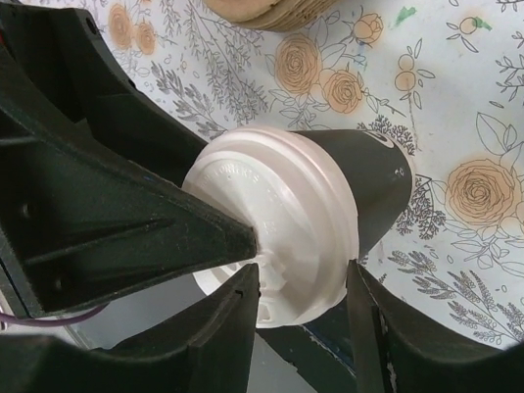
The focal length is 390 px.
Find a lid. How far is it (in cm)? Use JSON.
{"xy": [267, 177], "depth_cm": 14.4}
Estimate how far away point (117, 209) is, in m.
0.14
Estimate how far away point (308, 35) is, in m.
0.25
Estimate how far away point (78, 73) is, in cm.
18.2
